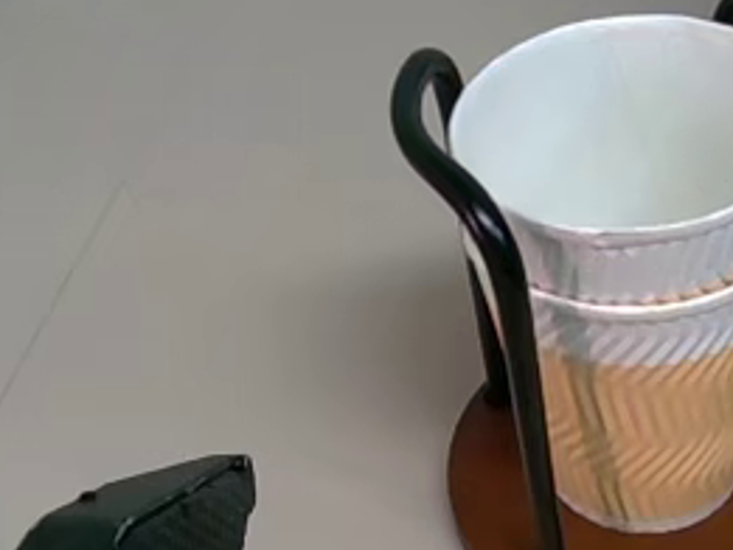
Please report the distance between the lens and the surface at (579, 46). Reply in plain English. The camera is 24.0cm from the surface at (579, 46).
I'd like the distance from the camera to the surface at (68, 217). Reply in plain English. I'd say 42.0cm.
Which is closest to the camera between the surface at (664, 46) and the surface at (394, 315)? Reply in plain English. The surface at (664, 46) is closest.
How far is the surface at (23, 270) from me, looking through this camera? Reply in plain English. I'd say 40.3cm.
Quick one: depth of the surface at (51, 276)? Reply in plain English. 39.7cm.
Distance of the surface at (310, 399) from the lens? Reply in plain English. Its depth is about 33.0cm.
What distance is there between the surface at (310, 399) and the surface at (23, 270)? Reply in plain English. I'd say 13.0cm.
